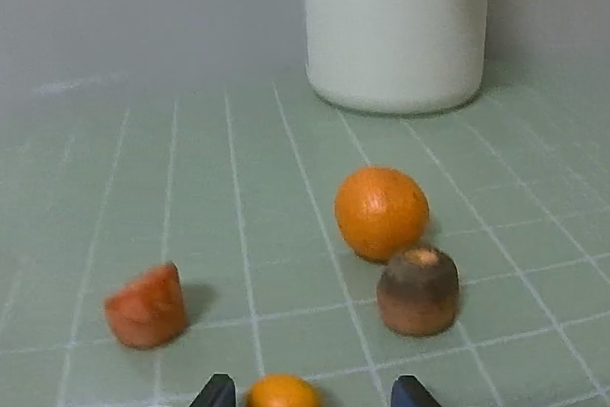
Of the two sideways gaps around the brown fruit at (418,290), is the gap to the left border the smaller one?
no
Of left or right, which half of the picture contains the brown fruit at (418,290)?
right
